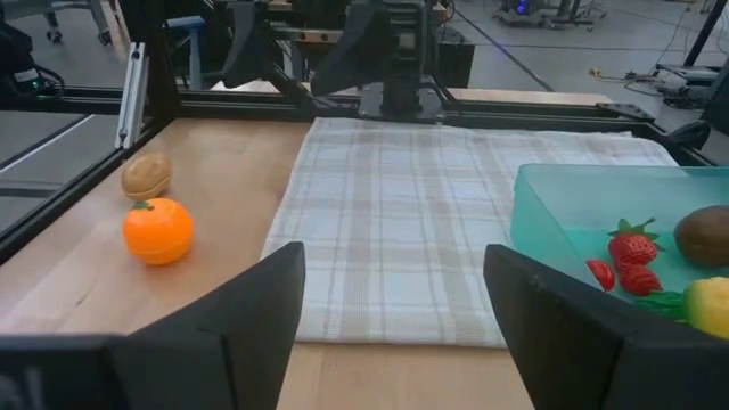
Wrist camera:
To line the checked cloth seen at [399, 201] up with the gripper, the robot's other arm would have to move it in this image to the left.
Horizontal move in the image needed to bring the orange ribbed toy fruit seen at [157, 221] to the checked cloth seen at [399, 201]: right.
